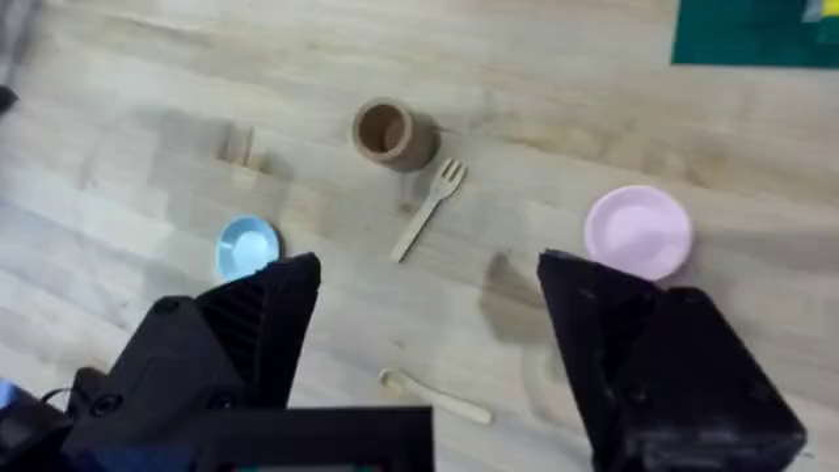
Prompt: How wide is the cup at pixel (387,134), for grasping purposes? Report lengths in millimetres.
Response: Best guess: 53 millimetres.

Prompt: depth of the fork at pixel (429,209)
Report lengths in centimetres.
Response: The depth is 46 centimetres.

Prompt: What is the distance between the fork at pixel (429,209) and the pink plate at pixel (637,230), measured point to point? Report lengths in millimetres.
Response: Roughly 183 millimetres.

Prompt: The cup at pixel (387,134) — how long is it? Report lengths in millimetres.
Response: It measures roughly 81 millimetres.

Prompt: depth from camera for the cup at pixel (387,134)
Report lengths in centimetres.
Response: The camera is 47 centimetres from the cup at pixel (387,134).

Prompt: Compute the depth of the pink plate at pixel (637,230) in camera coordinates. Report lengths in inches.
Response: The camera is 15 inches from the pink plate at pixel (637,230).

